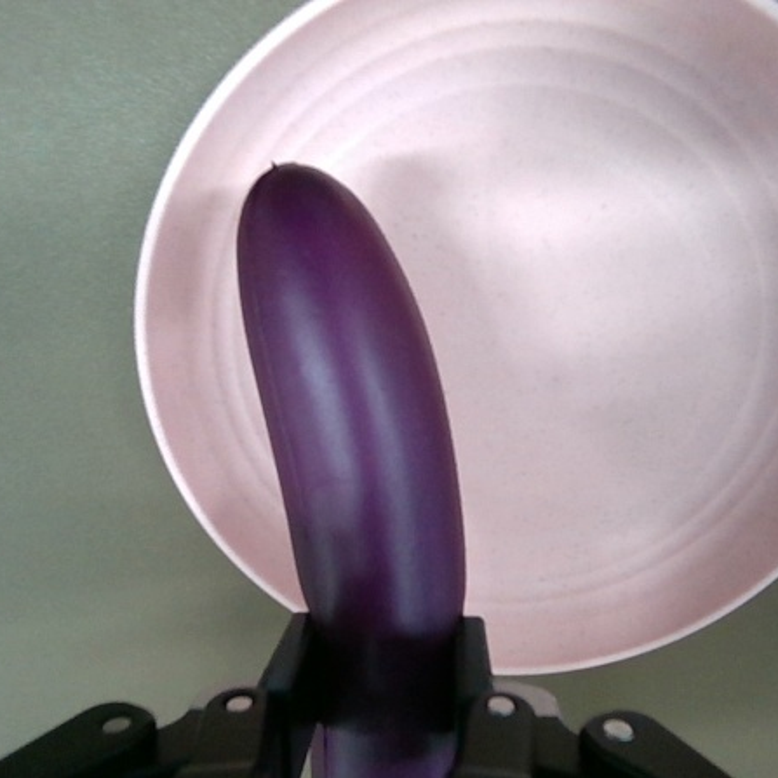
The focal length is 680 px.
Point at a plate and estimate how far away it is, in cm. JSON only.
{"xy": [641, 204], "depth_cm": 17.2}
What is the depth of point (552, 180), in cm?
17.1
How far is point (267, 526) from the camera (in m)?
0.205
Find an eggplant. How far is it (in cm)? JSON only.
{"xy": [336, 331], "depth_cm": 12.4}
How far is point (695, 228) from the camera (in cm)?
17.4
